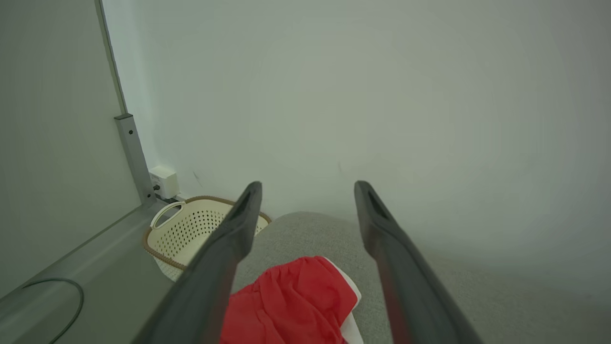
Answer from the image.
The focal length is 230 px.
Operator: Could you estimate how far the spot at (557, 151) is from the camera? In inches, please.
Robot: 12 in
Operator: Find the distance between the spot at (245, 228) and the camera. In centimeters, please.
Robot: 8 cm
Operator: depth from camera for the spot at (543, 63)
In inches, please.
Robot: 12 in
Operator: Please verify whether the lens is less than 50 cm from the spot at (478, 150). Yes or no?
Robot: Yes
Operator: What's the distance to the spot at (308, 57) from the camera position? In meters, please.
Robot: 0.43 m
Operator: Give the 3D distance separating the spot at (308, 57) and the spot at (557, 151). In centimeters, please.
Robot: 42 cm
